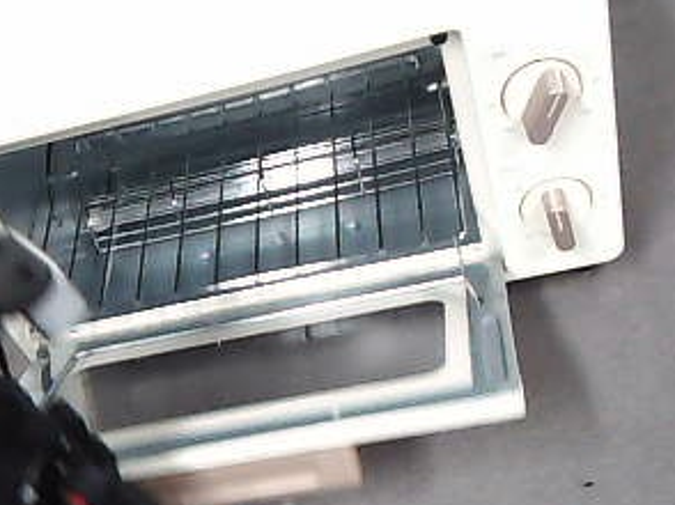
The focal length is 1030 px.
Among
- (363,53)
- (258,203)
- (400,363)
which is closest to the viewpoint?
(363,53)

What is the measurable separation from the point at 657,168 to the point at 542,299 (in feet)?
0.396

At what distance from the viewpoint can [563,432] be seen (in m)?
0.546

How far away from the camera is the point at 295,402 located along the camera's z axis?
1.785 ft

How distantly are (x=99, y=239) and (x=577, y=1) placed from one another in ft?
1.095

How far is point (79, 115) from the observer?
49.8 centimetres

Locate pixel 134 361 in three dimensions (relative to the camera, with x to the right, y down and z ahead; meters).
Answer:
(-0.130, 0.070, 0.653)

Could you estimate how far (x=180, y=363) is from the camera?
25.28 inches

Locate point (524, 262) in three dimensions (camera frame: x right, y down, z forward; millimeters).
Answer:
(103, 6, 582)

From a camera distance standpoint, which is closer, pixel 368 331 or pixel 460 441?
pixel 460 441

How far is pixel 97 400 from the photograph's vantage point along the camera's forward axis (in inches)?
25.04

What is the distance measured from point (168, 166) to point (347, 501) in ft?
0.846

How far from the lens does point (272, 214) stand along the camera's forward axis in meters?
0.641

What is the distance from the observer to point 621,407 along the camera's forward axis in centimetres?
54.9

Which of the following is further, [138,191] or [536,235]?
[138,191]

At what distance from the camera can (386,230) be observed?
615 mm

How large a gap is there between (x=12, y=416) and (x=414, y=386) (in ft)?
0.708

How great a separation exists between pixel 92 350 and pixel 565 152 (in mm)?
298

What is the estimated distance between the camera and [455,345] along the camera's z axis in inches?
21.85

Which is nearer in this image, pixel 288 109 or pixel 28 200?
pixel 28 200

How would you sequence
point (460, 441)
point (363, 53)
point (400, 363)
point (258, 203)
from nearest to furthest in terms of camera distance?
point (363, 53) → point (460, 441) → point (400, 363) → point (258, 203)

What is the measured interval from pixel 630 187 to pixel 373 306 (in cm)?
18.0

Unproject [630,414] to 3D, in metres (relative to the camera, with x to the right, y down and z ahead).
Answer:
(0.152, 0.085, 0.545)
